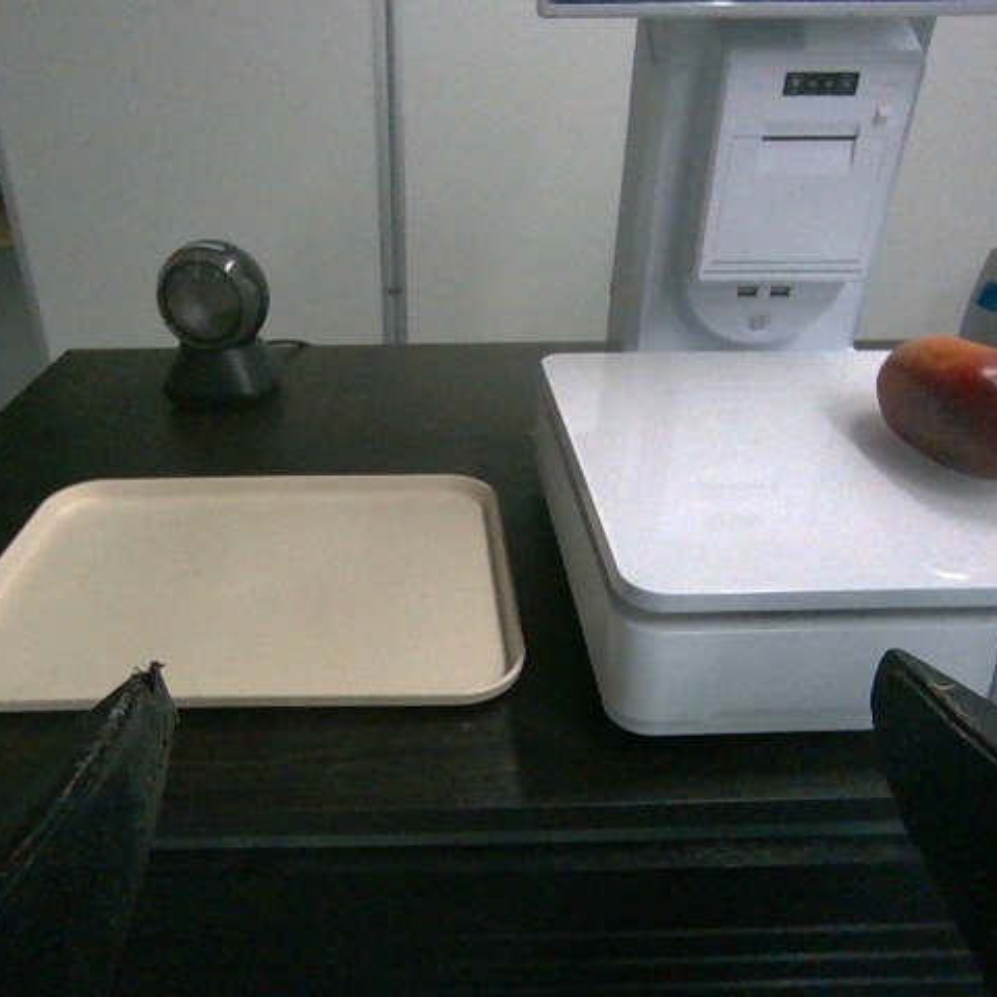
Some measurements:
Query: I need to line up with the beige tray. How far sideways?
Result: Taken left-right from the claw, the beige tray is located 4.0 in to the left.
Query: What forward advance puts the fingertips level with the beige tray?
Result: The gripper's remaining advance to be level with the beige tray is 12.5 in.
